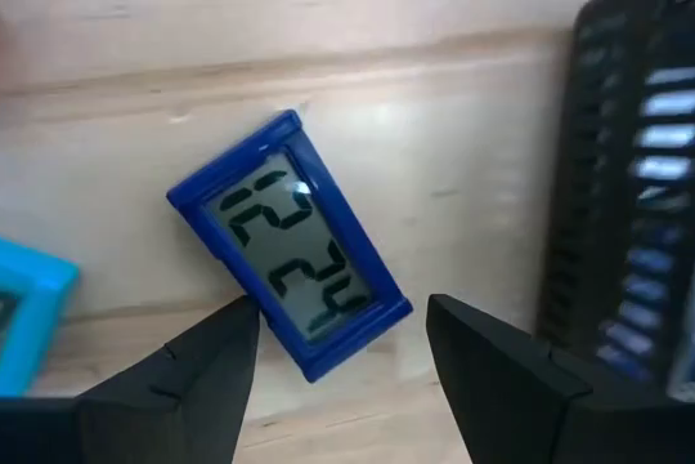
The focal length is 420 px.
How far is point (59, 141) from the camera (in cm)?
9.6
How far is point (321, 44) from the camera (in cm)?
10.6
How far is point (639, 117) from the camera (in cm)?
10.0
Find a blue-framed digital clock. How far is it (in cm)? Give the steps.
Position in the image: (263, 206)
Opposite edges: (228, 151), (363, 346)
Apparent size = sqrt((363 - 228)^2 + (346 - 151)^2) = 237 px
Actual size ≈ 6.1 cm
Depth = focal length * actual size / apparent size = 420 * 6.1 / 237 = 10.8 cm
